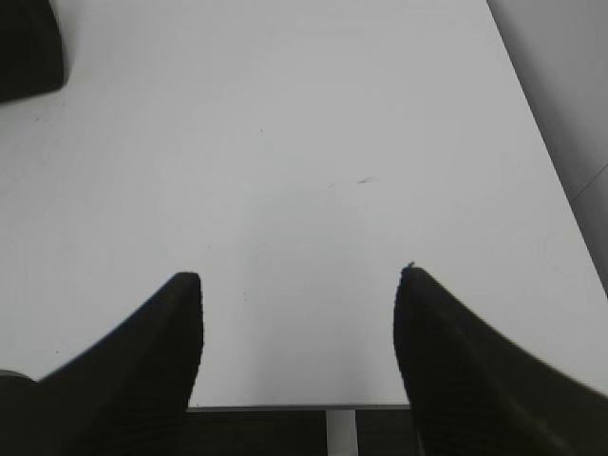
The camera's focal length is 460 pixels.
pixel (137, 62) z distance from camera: 453mm
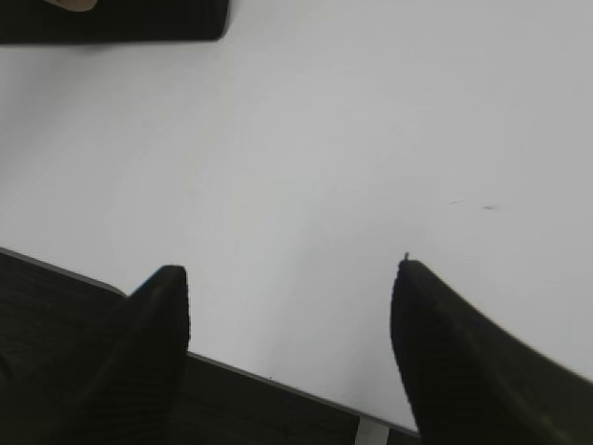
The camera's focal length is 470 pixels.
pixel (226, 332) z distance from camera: 315mm
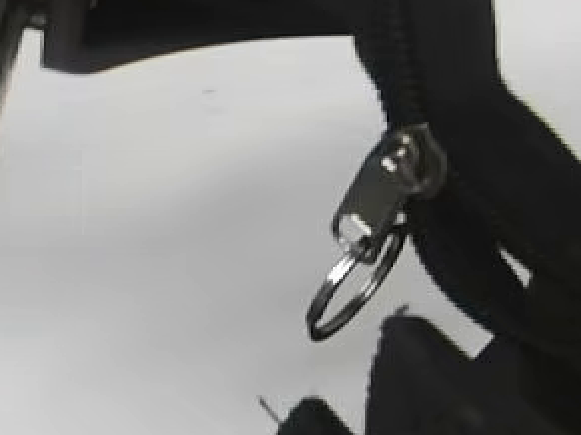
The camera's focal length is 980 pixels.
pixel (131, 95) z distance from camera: 427mm
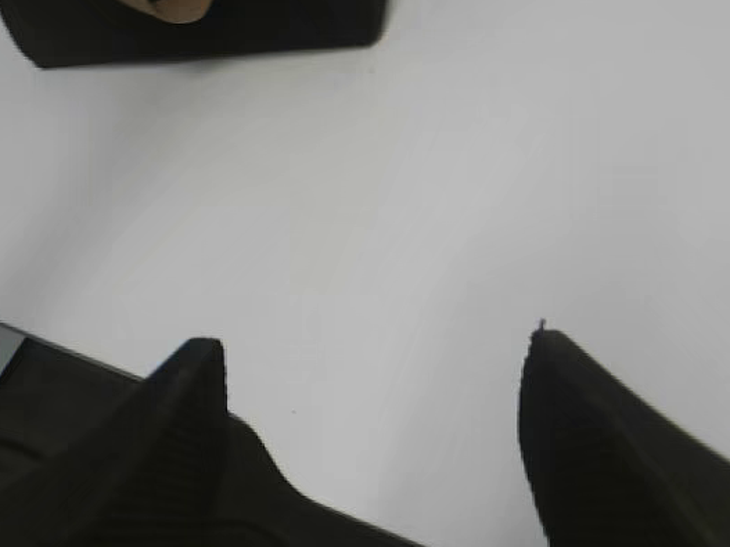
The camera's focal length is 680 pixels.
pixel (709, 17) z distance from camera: 426mm
